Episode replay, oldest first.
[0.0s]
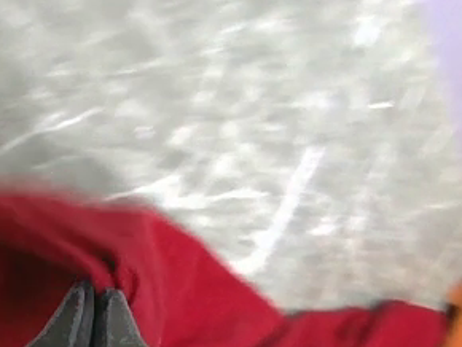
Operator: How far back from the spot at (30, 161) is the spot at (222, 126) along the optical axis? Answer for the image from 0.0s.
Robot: 4.0 in.
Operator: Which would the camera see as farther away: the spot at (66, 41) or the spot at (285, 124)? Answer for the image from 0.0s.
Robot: The spot at (285, 124).
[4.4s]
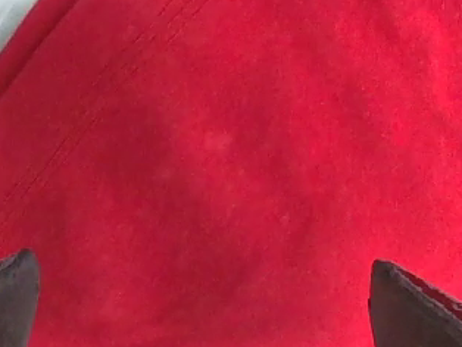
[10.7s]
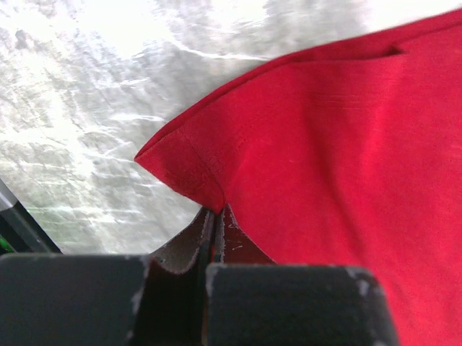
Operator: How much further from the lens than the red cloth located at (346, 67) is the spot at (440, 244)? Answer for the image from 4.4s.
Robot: 1.4 in.
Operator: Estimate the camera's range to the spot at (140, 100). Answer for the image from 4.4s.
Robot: 6.4 in.
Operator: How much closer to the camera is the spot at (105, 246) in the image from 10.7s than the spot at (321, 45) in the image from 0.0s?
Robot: 9.9 in.
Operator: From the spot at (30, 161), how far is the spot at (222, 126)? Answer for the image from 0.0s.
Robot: 5.3 in.
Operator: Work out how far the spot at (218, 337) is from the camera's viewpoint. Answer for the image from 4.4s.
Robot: 7.9 in.
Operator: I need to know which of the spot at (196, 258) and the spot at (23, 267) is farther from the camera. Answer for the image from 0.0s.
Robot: The spot at (196, 258).
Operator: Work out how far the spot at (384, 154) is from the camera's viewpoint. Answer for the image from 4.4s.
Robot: 7.6 in.
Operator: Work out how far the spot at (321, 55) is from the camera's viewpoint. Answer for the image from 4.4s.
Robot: 6.9 in.
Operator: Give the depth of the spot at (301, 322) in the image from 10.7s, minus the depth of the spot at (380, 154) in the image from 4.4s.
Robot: -6.4 in.
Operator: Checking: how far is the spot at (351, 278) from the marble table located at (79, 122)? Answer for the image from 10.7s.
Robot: 6.2 in.
